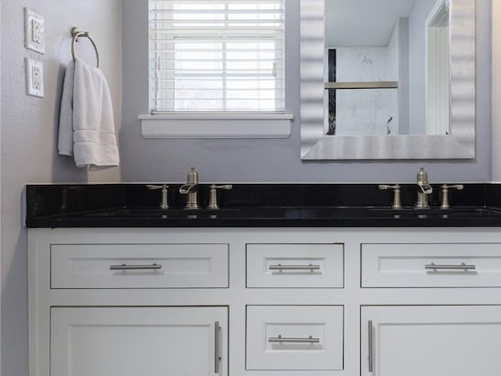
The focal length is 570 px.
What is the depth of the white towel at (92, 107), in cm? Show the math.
Edge pixels: (79, 58), (79, 167)
Actual size ≈ 35.3 cm
Apparent size = 167 - 58 = 109 px
Distance = focal length · actual size / apparent size = 570 · 35.3 / 109 = 184.6 cm
